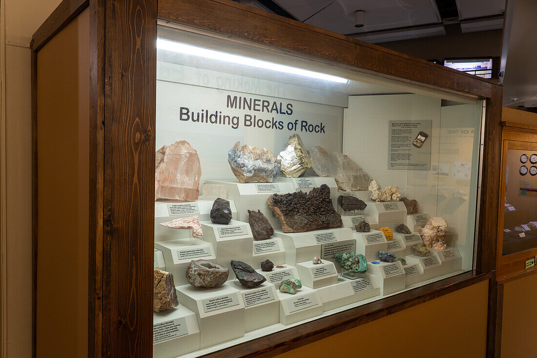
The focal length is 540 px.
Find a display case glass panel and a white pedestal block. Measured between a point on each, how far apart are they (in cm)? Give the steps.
Display case glass panel: pixel (299, 189), depth ~ 282.6 cm
White pedestal block: pixel (254, 197), depth ~ 265.7 cm
Offset in the image plane ~ 23.3 cm
Depth offset = 282.6 - 265.7 = 16.9 cm
Distance = sqrt(offset in the image plane**2 + depth offset**2) = sqrt(23.3**2 + 16.9**2) = 28.8 cm
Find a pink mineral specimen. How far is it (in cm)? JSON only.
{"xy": [177, 172], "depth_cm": 229.1}
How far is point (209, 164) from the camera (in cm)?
239.2
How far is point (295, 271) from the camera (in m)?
2.72
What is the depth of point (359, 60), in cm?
268.8
